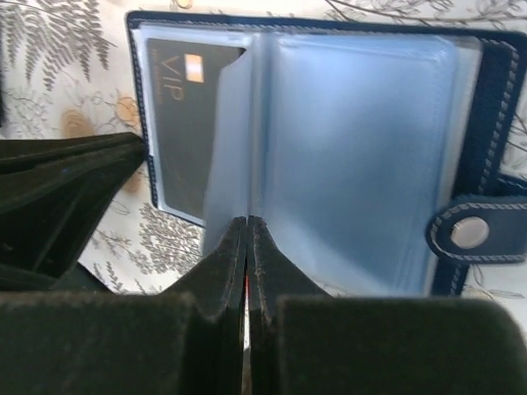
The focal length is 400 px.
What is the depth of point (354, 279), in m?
0.160
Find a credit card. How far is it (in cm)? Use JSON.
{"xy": [186, 68], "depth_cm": 17.3}
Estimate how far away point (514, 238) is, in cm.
10.8
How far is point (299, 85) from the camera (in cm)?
14.7
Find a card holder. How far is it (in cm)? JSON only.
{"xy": [427, 189], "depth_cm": 13.1}
